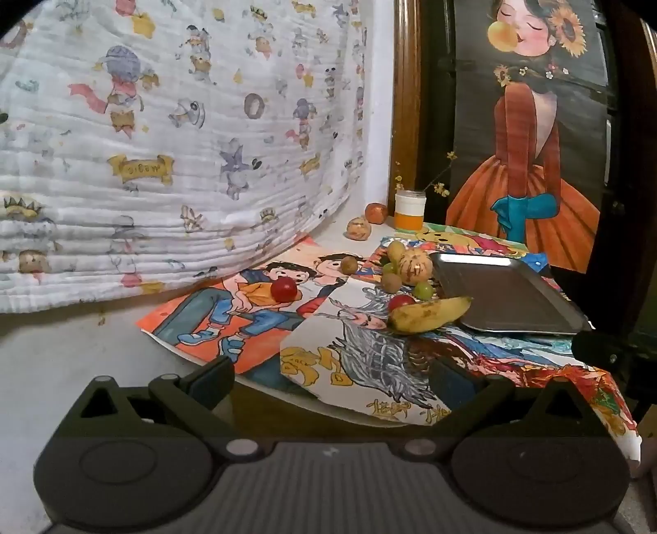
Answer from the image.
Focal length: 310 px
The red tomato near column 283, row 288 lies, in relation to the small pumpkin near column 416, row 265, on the left side of it in the image.
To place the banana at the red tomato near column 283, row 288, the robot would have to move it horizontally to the left in the image.
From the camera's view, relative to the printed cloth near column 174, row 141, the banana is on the right.
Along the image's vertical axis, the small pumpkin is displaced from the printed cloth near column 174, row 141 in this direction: down.
